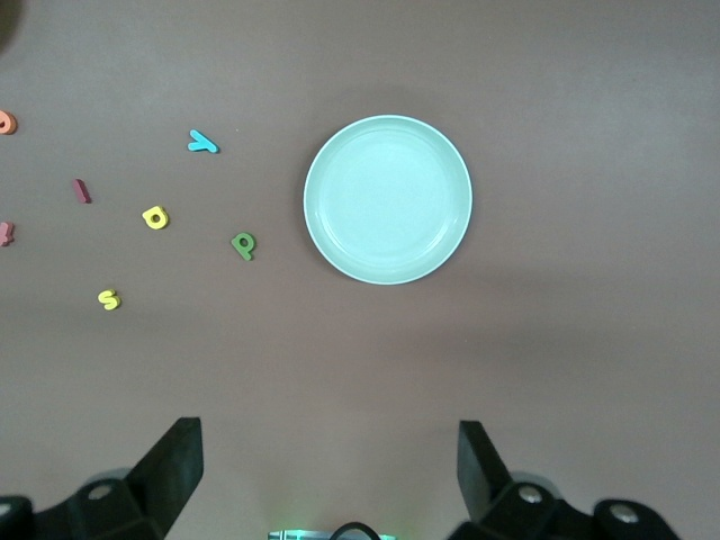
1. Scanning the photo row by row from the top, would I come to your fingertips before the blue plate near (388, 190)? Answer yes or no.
no
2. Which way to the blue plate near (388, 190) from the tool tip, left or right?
right
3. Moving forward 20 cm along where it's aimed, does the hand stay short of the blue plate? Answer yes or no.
yes
